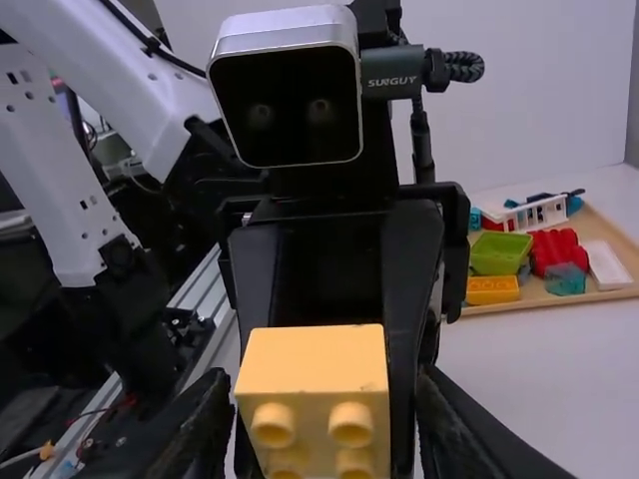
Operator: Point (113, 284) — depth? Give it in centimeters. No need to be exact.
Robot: approximately 36 centimeters
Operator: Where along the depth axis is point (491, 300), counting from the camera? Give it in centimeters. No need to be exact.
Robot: approximately 46 centimeters
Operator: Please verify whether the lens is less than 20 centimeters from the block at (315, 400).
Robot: yes
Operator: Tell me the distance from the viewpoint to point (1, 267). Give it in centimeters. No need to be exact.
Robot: approximately 78 centimeters
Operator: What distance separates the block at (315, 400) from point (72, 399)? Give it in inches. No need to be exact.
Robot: approximately 23 inches
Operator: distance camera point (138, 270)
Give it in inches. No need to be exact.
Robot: approximately 15 inches
